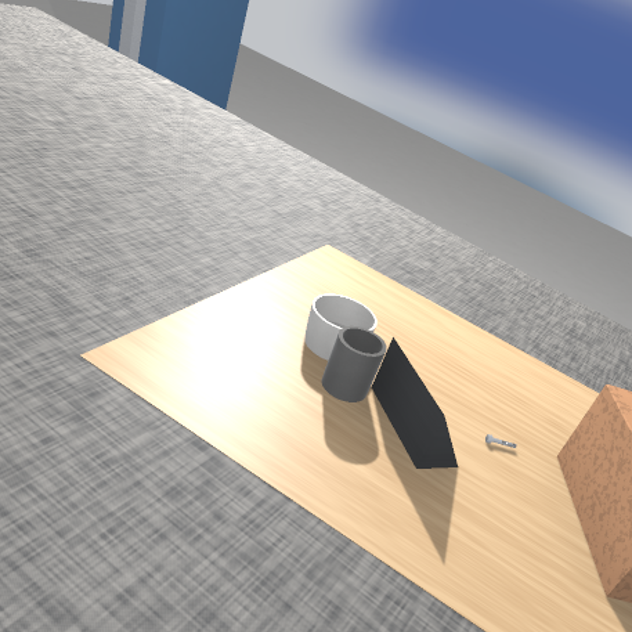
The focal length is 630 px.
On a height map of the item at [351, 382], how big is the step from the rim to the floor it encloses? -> 1.3 in.
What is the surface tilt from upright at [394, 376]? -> 0°.
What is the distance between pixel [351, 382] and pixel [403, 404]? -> 1.4 in.
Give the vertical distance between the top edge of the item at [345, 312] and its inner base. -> 0.9 in.
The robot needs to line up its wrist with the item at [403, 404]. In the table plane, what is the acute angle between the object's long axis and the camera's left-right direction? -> 72°.
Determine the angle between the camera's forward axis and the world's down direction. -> 60°.
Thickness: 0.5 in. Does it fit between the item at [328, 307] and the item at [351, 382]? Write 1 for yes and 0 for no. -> 0
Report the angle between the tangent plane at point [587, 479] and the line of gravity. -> 0°.
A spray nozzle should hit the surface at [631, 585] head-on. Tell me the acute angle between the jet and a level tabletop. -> 0°.
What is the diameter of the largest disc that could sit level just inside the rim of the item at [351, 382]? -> 1.1 in.
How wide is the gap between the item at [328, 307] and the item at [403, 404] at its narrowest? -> 1.0 in.
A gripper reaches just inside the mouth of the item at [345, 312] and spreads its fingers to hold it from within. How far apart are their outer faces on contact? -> 1.7 in.
